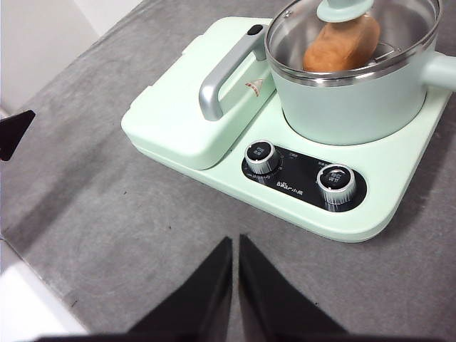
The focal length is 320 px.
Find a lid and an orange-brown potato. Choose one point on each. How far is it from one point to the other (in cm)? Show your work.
Lid: pixel (409, 21), depth ≈ 30.5 cm
Orange-brown potato: pixel (344, 45), depth ≈ 30.1 cm
Difference in the image plane ≈ 6.8 cm
Depth difference = 30.5 - 30.1 = 0.4 cm
Straight-line distance = sqrt(difference in the image plane^2 + depth difference^2) = sqrt(6.8^2 + 0.4^2) = 6.8 cm
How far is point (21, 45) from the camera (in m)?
1.151
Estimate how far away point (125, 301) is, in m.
0.375
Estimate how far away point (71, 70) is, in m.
0.812
